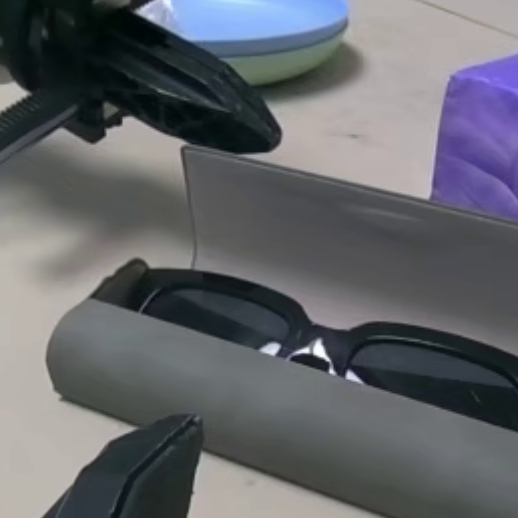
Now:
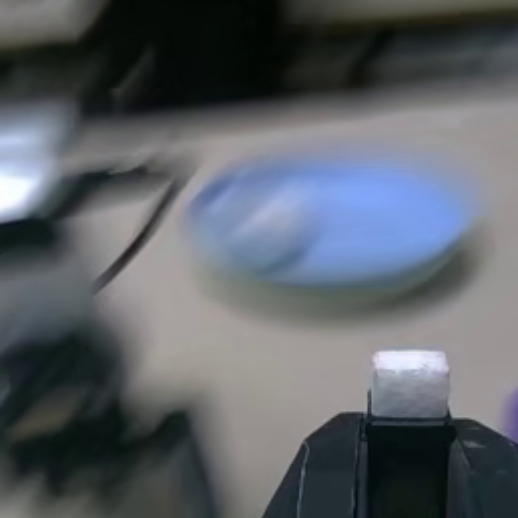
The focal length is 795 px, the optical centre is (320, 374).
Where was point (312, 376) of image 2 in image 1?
hidden
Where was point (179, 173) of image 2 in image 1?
hidden
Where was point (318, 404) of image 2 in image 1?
hidden
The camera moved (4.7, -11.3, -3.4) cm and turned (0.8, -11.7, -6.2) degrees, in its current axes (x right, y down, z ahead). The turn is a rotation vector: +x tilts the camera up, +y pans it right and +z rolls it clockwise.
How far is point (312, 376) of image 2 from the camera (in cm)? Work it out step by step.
Match in image 1: hidden, so can't triangulate
Depth ≈ 42.9 cm
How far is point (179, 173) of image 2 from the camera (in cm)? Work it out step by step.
Match in image 1: hidden, so can't triangulate
Depth ≈ 61.8 cm
